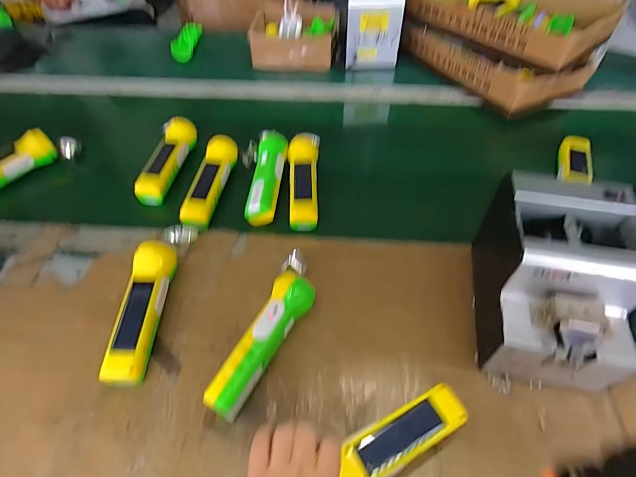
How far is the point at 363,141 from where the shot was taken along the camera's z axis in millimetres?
1007

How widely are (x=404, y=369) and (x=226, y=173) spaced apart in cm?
41.1

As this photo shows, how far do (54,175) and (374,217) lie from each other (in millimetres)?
580

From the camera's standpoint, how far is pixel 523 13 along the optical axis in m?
0.796

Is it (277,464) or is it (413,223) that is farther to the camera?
(413,223)

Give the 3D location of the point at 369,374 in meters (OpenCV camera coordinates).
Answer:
(0.058, 0.154, 0.416)

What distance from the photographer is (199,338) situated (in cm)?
44.9

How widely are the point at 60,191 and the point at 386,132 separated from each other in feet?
2.512

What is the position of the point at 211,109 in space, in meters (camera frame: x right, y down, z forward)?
(-0.277, -0.337, 0.959)

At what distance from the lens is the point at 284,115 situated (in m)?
0.960

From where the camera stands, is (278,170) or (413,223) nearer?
(413,223)

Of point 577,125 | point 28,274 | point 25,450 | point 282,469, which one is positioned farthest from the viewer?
point 577,125

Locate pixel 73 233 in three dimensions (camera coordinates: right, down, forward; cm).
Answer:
(-36.6, -0.8, 55.2)

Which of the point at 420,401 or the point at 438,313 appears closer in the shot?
the point at 420,401

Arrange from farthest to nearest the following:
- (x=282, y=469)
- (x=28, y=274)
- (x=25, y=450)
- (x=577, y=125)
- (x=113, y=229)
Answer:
(x=577, y=125) → (x=113, y=229) → (x=28, y=274) → (x=25, y=450) → (x=282, y=469)

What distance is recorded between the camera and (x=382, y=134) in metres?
1.001

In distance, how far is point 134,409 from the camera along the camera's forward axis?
39.7 cm

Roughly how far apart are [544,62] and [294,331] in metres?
0.665

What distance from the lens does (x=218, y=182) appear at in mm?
587

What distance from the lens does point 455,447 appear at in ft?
1.213

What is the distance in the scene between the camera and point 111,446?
37.3 centimetres

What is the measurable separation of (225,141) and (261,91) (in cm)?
32.7

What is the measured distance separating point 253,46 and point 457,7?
1.475 feet
